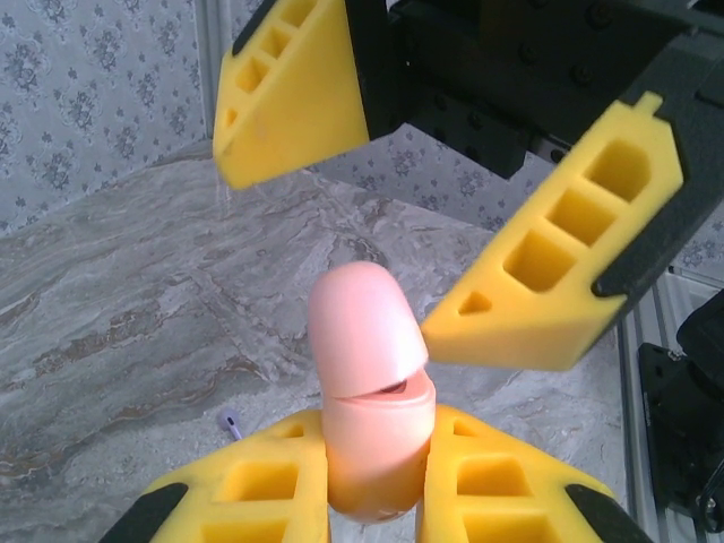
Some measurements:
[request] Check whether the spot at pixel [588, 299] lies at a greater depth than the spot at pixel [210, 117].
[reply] No.
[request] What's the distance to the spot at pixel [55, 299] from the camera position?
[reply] Roughly 45.4 centimetres.
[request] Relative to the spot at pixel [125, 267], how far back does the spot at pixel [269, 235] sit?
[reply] Roughly 8.6 centimetres.
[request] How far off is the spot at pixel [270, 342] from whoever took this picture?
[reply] Roughly 45.0 centimetres.
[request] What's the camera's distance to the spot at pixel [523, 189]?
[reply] Roughly 69.5 centimetres.
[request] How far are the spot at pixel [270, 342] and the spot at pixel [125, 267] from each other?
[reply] Roughly 20.3 centimetres.
